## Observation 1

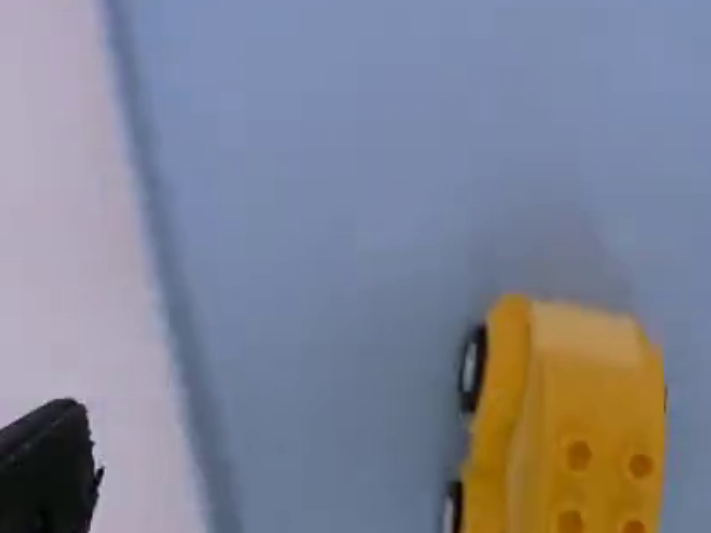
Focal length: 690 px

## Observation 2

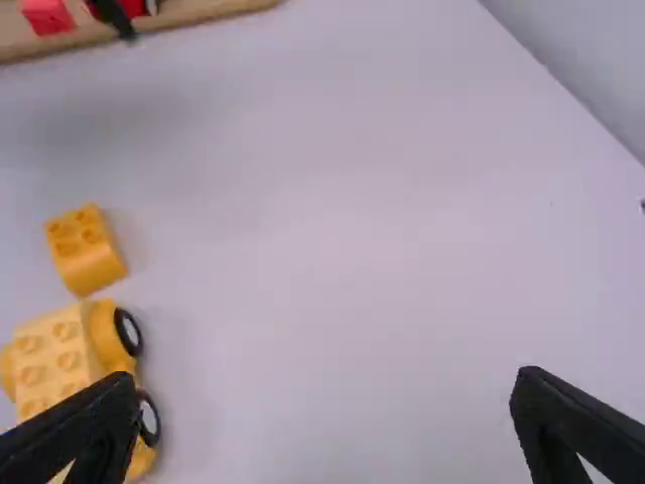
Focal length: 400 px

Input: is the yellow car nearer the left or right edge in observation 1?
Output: Right.
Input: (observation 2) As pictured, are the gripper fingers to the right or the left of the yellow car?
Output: Right.
